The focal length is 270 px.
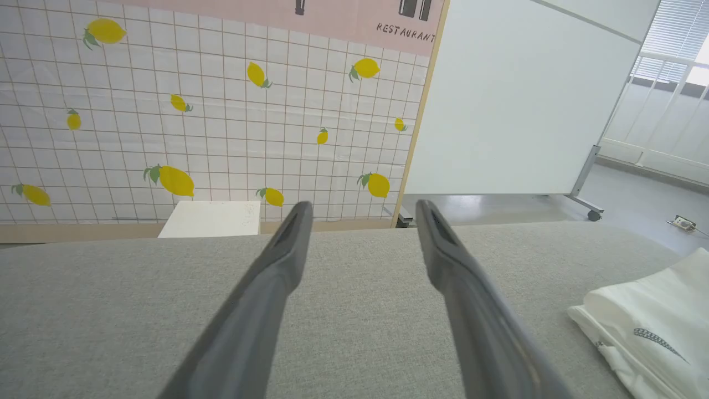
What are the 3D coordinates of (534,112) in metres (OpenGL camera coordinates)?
(0.816, 0.344, -1.197)

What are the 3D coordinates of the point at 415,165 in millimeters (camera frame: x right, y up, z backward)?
(264, 97, -1138)

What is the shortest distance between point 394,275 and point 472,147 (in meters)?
1.049

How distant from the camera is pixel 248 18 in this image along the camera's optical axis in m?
0.623

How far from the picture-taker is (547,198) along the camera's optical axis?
5.234 feet

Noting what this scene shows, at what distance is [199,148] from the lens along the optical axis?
721 mm

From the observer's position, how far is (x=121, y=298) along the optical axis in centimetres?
22.9

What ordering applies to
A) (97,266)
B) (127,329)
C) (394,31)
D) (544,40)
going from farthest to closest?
(544,40), (394,31), (97,266), (127,329)

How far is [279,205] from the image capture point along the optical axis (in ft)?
2.814

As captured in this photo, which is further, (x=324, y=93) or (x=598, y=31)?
(x=598, y=31)

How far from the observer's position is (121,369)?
0.577 feet

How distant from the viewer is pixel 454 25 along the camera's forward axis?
933 mm

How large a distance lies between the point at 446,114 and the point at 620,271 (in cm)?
82.5

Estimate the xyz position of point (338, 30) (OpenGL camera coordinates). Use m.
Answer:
(-0.033, 0.400, -0.685)

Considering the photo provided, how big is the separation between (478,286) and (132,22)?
80.7 cm

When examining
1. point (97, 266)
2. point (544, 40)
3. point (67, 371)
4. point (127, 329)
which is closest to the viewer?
point (67, 371)

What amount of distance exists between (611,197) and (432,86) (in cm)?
163.3

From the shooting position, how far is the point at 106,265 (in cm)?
26.6

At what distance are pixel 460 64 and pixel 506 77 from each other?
234 mm

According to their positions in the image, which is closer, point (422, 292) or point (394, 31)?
point (422, 292)

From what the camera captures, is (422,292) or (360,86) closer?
(422,292)

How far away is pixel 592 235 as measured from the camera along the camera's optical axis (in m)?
0.475

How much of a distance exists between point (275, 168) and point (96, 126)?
1.428 ft
